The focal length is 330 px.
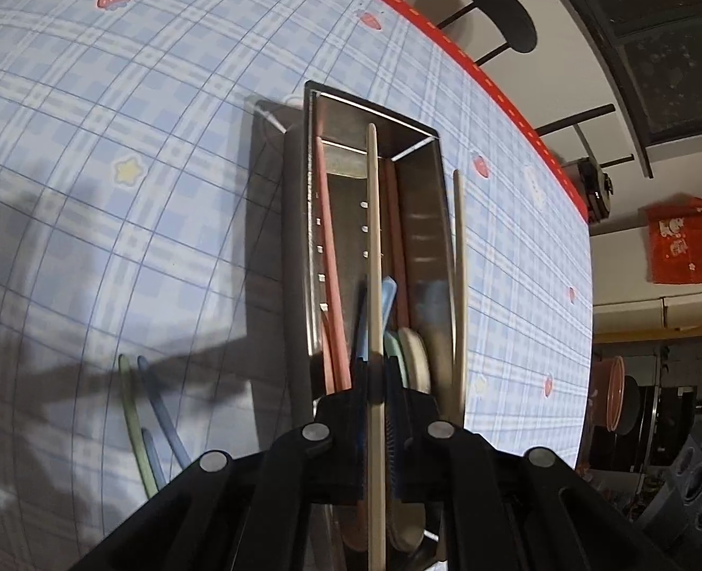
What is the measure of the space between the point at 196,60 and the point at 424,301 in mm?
205

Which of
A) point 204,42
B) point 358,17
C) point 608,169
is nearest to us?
point 204,42

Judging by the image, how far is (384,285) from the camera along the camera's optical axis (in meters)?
0.186

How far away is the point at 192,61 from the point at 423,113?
0.629ft

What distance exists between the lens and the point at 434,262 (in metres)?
0.189

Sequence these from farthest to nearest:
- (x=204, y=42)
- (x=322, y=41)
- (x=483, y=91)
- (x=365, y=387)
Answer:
(x=483, y=91) > (x=322, y=41) > (x=204, y=42) > (x=365, y=387)

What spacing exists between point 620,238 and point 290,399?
77.91 inches

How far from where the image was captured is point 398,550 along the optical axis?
0.507 feet

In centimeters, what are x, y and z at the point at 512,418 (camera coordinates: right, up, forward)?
(16.0, -13.4, 27.9)

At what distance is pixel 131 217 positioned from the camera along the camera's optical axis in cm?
12.4

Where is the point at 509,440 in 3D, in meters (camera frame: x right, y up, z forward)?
(0.158, -0.157, 0.274)

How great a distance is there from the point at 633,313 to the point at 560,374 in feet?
4.815

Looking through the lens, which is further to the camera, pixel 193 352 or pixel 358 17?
pixel 358 17

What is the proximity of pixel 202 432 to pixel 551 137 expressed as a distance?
1.583 m

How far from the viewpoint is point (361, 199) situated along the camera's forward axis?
0.660ft

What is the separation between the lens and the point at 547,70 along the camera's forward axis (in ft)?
2.774

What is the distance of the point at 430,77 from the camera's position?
0.268 m

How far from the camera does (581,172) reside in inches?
38.03

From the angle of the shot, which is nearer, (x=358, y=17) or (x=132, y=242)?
(x=132, y=242)

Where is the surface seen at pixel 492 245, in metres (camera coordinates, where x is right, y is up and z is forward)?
(0.131, 0.038, 0.283)

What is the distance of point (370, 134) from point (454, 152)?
15.0cm

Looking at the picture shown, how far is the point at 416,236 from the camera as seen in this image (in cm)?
20.1

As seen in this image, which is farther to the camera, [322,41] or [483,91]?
[483,91]
